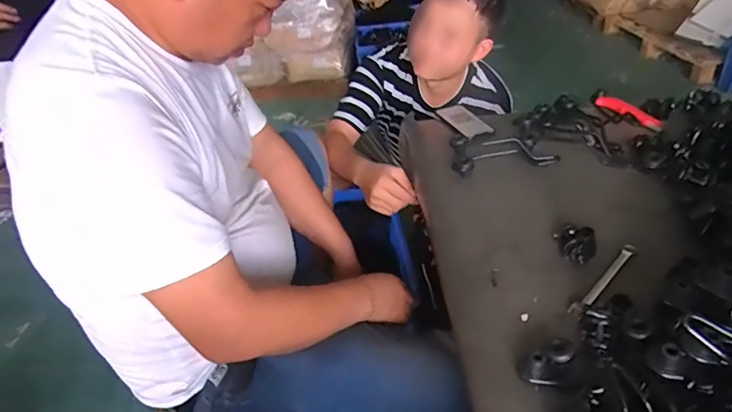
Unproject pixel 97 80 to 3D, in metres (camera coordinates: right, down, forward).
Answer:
(-0.264, -0.123, 0.475)

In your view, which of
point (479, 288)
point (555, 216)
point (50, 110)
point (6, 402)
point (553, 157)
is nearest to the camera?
point (50, 110)

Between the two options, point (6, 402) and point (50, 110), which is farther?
point (6, 402)

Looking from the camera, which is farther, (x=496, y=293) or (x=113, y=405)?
(x=113, y=405)

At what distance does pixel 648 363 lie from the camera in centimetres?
48.3

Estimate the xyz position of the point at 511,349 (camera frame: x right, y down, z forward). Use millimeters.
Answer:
(170, 167, 565)

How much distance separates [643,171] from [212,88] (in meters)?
0.72

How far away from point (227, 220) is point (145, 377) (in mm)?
251

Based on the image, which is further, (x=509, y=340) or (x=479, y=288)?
(x=479, y=288)

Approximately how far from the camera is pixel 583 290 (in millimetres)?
630

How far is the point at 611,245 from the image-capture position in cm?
69.1

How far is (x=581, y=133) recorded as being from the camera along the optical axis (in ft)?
3.05

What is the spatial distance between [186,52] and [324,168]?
483mm

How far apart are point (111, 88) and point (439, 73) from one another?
2.851 feet

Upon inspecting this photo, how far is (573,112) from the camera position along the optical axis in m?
1.02

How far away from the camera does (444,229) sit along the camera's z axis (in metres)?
0.75

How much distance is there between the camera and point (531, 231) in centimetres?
73.6

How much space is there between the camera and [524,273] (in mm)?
665

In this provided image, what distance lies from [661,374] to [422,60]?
35.61 inches

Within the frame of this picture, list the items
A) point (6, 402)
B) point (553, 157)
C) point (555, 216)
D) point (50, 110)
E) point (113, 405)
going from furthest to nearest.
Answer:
point (6, 402)
point (113, 405)
point (553, 157)
point (555, 216)
point (50, 110)

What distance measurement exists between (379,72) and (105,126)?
0.95 metres

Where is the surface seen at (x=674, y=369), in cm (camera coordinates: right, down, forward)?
(29.9, 15.8, 46.8)

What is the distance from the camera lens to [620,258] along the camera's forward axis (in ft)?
2.20
